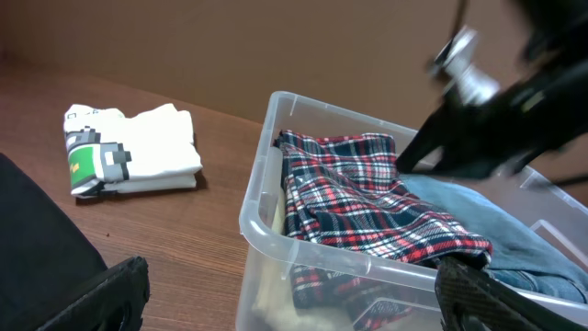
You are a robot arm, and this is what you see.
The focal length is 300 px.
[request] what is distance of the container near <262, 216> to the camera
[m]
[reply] 0.178
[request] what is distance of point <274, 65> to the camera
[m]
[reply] 0.561
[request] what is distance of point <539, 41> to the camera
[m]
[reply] 0.224
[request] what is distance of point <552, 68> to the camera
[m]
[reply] 0.218
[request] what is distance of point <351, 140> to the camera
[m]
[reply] 0.376
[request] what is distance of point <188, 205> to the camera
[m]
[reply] 0.358
